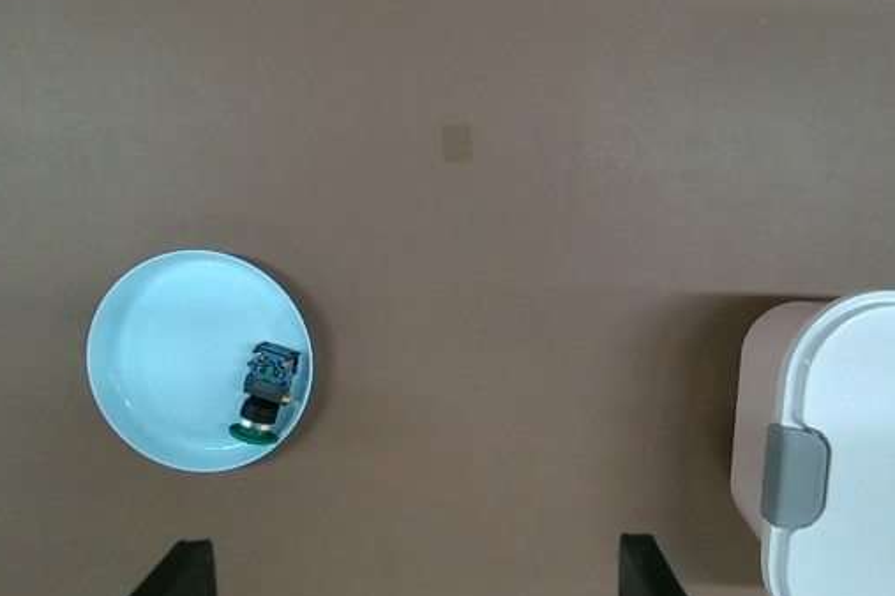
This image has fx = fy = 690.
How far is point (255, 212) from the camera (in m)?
0.562
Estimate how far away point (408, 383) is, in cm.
57.8
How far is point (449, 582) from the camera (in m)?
0.598
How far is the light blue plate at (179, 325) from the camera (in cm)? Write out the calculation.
Real size ~ 18.4 cm
Edge pixels: (87, 361), (311, 361)
Size in the image = 311 - 87 = 224 px
Depth = focal length * real size / size in the image = 690 * 18.4 / 224 = 56.7 cm
